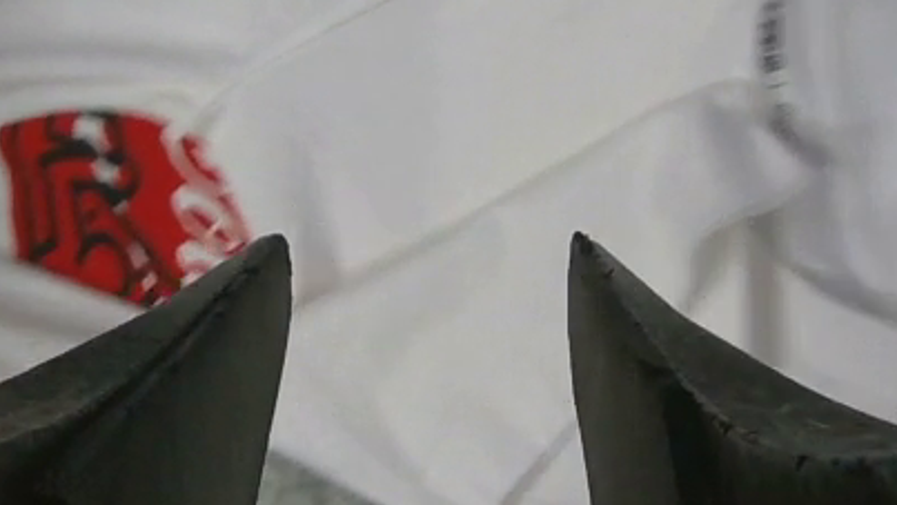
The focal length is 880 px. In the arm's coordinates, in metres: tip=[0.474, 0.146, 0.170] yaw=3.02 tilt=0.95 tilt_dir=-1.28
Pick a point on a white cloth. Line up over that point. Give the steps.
White cloth: at (450, 10)
Going straight down, the gripper lands at: (680, 190)
Gap right in the picture: about -0.084 m
Gap up in the picture: about 0.063 m
Picture right, in the arm's axes = (cos(yaw), sin(yaw)) = (cos(3.02), sin(3.02)) = (-0.993, 0.121)
Picture up, in the arm's axes = (-sin(yaw), cos(yaw)) = (-0.121, -0.993)
Move = gap right * picture right + gap up * picture up = -0.084 * (-0.993, 0.121) + 0.063 * (-0.121, -0.993) = (0.076, -0.073) m
Goal = tip + move = (0.474, 0.146) + (0.076, -0.073) = (0.550, 0.073) m
Distance to move = sqrt(0.076^2 + (-0.073)^2) = 0.105 m
Already lined up (within 0.02 m)? 0.105 >= 0.02, so no
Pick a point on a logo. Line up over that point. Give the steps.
Logo: at (123, 208)
Going straight down, the gripper lands at: (680, 190)
Gap right in the picture: about -0.258 m
Gap up in the picture: about -0.017 m
Picture right, in the arm's axes = (cos(yaw), sin(yaw)) = (cos(3.02), sin(3.02)) = (-0.993, 0.121)
Picture up, in the arm's axes = (-sin(yaw), cos(yaw)) = (-0.121, -0.993)
Move = gap right * picture right + gap up * picture up = -0.258 * (-0.993, 0.121) + (-0.017) * (-0.121, -0.993) = (0.258, -0.014) m
Goal = tip + move = (0.474, 0.146) + (0.258, -0.014) = (0.732, 0.132) m
Distance to move = sqrt(0.258^2 + (-0.014)^2) = 0.258 m
Already lined up (within 0.02 m)? 0.258 >= 0.02, so no
